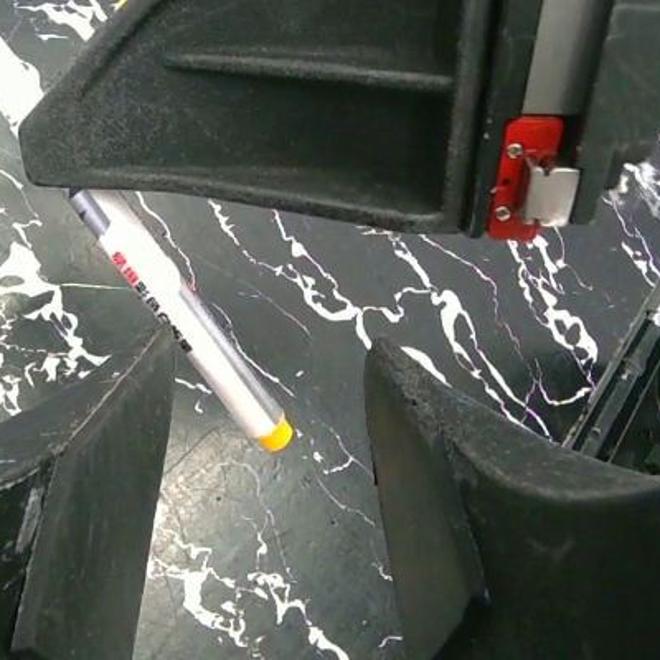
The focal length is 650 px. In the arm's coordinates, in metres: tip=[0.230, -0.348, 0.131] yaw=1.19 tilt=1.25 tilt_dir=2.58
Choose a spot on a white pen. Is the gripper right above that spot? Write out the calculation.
White pen: at (5, 75)
Spot straight below the gripper: (250, 356)
Gap right in the image ≈ -0.064 m
Gap up in the image ≈ 0.042 m
Image right, in the arm's axes = (cos(yaw), sin(yaw)) = (cos(1.19), sin(1.19)) = (0.372, 0.928)
Image up, in the arm's axes = (-sin(yaw), cos(yaw)) = (-0.928, 0.372)
Move = gap right × image right + gap up × image up = -0.064 × (0.372, 0.928) + 0.042 × (-0.928, 0.372) = (-0.063, -0.044) m
Target = tip + move = (0.230, -0.348) + (-0.063, -0.044) = (0.167, -0.392) m
Length of the move = √((-0.063)² + (-0.044)²) = 0.077 m
Lined up (within 0.02 m)? 0.077 ≥ 0.02, so no
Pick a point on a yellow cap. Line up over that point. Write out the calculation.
Yellow cap: at (276, 441)
Spot straight below the gripper: (250, 356)
Gap right in the image ≈ 0.012 m
Gap up in the image ≈ -0.019 m
Image right, in the arm's axes = (cos(yaw), sin(yaw)) = (cos(1.19), sin(1.19)) = (0.372, 0.928)
Image up, in the arm's axes = (-sin(yaw), cos(yaw)) = (-0.928, 0.372)
Move = gap right × image right + gap up × image up = 0.012 × (0.372, 0.928) + (-0.019) × (-0.928, 0.372) = (0.022, 0.004) m
Target = tip + move = (0.230, -0.348) + (0.022, 0.004) = (0.252, -0.344) m
Length of the move = √(0.022² + 0.004²) = 0.022 m
Already lined up (within 0.02 m)? 0.022 ≥ 0.02, so no
